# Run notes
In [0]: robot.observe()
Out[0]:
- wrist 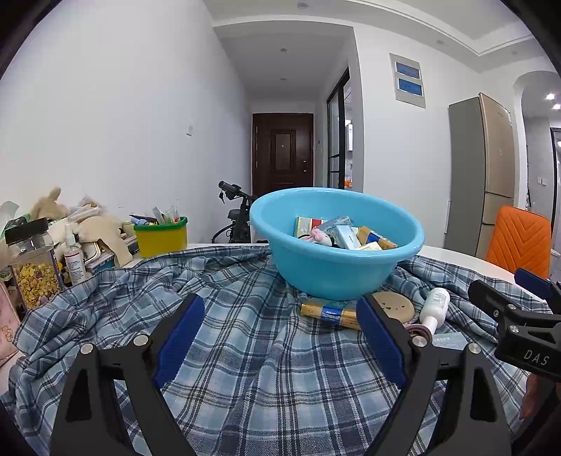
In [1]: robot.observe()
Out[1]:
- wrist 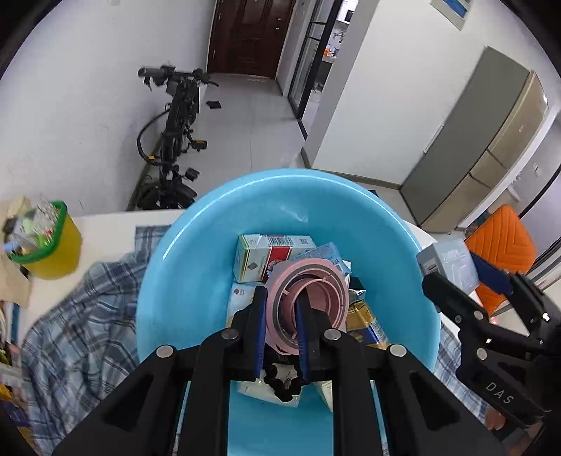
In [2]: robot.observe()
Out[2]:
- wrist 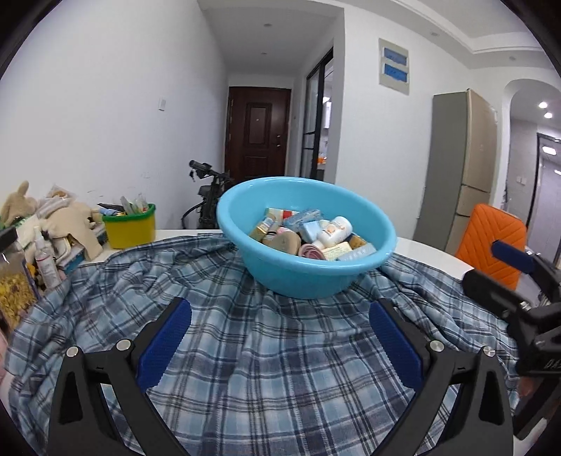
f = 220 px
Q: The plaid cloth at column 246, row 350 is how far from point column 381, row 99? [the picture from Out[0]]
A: approximately 1.885 m
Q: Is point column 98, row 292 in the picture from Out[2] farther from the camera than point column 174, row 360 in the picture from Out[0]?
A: yes
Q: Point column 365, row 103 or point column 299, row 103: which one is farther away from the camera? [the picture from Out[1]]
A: point column 299, row 103
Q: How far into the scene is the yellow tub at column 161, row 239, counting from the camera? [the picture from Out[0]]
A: approximately 0.462 m
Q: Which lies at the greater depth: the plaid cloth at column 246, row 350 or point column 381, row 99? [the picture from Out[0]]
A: point column 381, row 99
